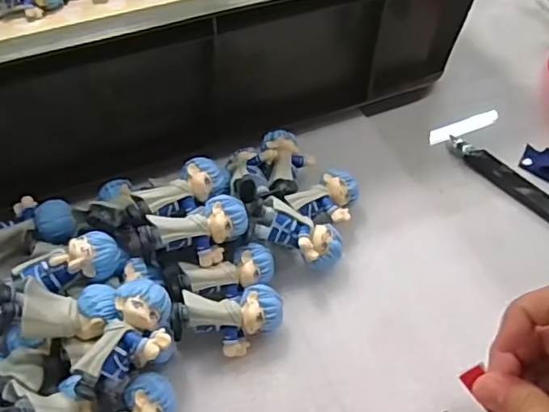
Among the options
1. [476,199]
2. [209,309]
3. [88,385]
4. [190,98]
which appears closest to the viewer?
[88,385]

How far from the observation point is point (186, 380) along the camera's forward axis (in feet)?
1.033

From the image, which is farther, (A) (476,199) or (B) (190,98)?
(B) (190,98)

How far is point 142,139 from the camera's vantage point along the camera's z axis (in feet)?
1.442

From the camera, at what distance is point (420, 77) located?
0.456 meters

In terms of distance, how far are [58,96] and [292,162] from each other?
17.1 centimetres

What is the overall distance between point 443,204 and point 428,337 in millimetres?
103

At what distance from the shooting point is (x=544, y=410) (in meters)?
0.251

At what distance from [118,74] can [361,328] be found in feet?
0.825

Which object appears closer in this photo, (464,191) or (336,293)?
(336,293)

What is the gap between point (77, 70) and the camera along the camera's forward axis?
15.88 inches

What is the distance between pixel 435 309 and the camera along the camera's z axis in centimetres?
34.5

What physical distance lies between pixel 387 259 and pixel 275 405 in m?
0.119

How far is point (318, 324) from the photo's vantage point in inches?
13.30

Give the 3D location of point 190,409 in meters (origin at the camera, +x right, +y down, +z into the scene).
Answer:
(-0.045, 0.109, 0.304)

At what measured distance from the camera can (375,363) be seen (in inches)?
12.73

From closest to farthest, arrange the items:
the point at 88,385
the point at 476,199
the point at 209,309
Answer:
1. the point at 88,385
2. the point at 209,309
3. the point at 476,199

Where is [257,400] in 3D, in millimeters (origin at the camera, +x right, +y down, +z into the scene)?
(-9, 105, 308)

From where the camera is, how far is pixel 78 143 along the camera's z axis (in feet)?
1.361

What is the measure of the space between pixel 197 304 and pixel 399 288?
128 mm

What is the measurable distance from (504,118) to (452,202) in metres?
0.104

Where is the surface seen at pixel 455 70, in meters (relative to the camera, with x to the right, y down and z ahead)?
(0.157, -0.118, 0.492)

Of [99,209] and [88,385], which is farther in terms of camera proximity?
[99,209]
